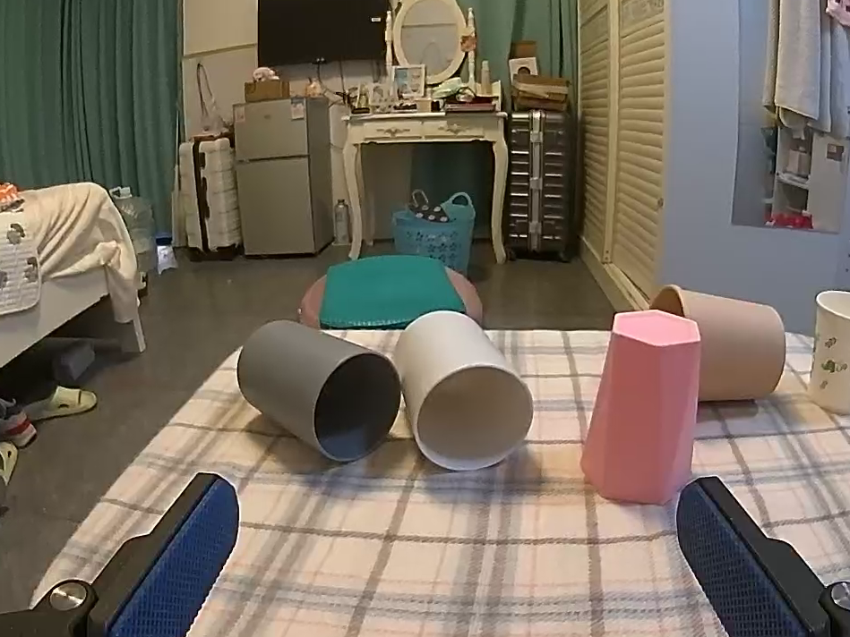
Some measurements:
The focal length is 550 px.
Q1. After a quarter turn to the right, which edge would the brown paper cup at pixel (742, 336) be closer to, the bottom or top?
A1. Bottom

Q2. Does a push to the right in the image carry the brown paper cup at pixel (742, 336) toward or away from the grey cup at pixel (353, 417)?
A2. Away from

